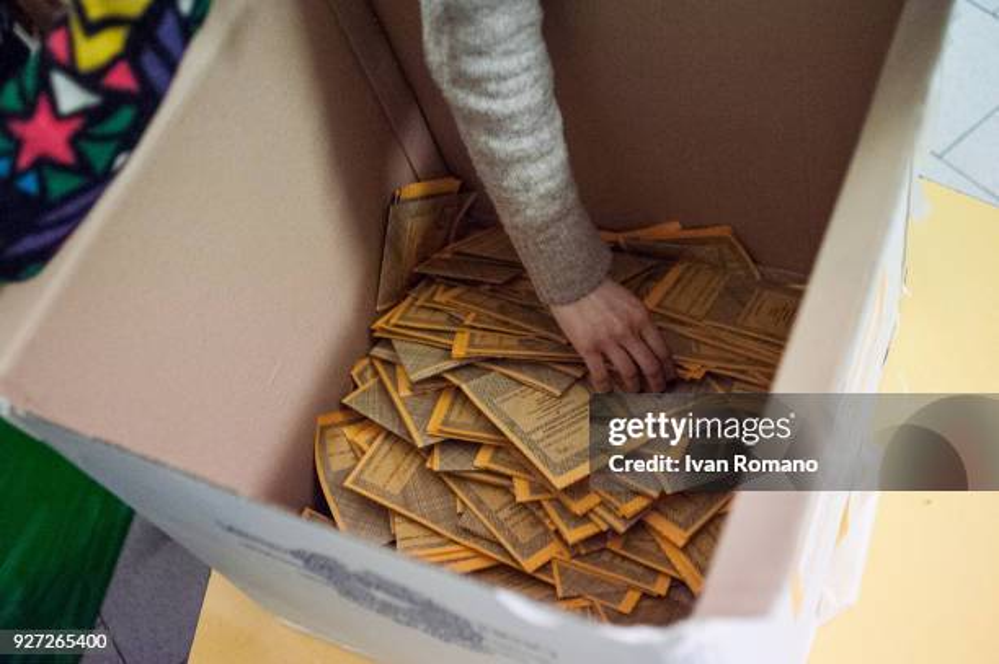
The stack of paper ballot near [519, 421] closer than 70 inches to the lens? Yes.
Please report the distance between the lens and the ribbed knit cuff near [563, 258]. Approximately 41.7 inches.
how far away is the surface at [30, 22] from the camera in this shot Approximately 34.6 inches.
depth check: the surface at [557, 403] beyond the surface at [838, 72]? Yes.
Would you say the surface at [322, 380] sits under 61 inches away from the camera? Yes.
